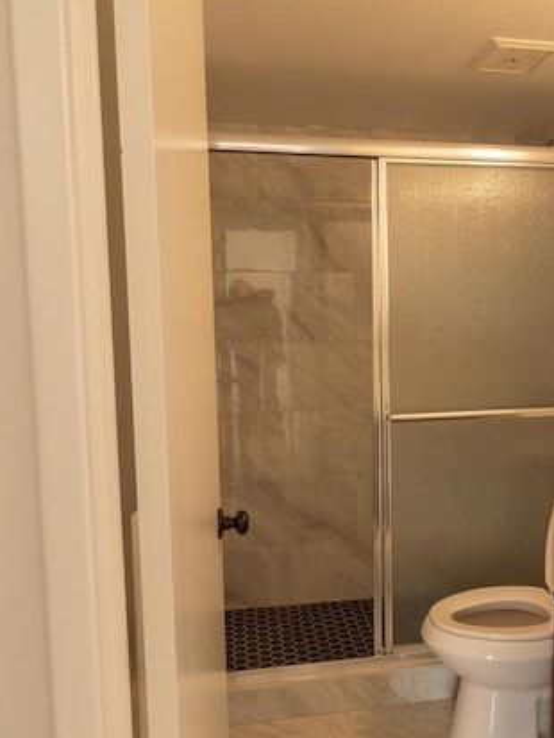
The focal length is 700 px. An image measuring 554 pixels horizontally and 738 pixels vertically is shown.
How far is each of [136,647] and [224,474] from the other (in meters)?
2.28

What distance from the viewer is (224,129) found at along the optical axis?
2438 millimetres

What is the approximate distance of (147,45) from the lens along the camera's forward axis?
826mm

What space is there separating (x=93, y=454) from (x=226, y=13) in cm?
168

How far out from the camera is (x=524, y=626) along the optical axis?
2070 millimetres

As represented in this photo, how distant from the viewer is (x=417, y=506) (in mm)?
2495

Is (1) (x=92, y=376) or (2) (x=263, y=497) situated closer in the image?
(1) (x=92, y=376)

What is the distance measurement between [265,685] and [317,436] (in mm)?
1193

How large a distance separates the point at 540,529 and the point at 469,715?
795 mm

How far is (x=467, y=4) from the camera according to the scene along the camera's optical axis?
73.7 inches

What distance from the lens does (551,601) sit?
6.95ft

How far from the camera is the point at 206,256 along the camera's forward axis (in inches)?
55.9

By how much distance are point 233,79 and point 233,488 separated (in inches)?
66.2

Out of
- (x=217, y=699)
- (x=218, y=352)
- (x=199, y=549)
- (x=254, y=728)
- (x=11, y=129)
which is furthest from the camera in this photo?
(x=218, y=352)

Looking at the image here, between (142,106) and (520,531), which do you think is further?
(520,531)

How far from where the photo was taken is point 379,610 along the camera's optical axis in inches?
98.6

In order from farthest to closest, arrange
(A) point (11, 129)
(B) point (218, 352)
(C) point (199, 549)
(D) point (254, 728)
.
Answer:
1. (B) point (218, 352)
2. (D) point (254, 728)
3. (C) point (199, 549)
4. (A) point (11, 129)

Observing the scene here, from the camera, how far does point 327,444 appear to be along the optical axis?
10.7ft

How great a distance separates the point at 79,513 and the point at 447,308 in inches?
76.4

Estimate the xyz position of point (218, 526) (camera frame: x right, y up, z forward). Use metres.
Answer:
(-0.11, -0.31, 1.38)

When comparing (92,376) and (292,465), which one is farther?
(292,465)

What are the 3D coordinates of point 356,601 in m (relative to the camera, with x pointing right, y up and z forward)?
(0.39, -1.12, 3.24)

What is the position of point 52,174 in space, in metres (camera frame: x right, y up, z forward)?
(-0.20, 0.17, 0.70)
